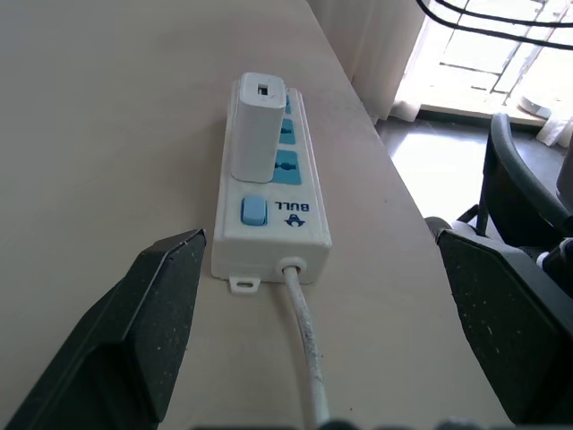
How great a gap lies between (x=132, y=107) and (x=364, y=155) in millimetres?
192

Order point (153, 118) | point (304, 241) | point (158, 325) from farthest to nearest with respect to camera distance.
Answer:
point (153, 118), point (304, 241), point (158, 325)

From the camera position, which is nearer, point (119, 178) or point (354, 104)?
point (119, 178)

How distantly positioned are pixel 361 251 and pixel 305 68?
26.8 cm

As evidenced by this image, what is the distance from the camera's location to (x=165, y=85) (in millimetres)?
312

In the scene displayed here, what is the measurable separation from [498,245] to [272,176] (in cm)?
12.7

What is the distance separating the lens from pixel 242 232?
163mm

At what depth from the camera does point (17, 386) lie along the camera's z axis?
0.131 meters

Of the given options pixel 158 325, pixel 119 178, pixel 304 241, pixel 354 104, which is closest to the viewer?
pixel 158 325

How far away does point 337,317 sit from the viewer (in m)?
0.181

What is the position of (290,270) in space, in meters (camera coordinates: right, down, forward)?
(0.001, 0.027, 0.174)

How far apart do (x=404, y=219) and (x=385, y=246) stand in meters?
0.035

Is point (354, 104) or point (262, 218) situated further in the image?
point (354, 104)

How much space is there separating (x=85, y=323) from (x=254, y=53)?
1.321 feet

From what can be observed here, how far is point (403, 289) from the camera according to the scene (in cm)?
20.4

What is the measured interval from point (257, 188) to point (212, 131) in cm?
11.1

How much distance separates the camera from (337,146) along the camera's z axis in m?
0.299

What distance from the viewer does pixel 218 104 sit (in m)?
0.306

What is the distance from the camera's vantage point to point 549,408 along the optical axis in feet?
0.205

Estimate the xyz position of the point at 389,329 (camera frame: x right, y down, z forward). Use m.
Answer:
(0.053, 0.059, 0.183)

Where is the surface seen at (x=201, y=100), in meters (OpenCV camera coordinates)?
(-0.074, -0.100, 0.305)

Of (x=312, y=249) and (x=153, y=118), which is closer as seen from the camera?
(x=312, y=249)

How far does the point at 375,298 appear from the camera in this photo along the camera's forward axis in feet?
0.640
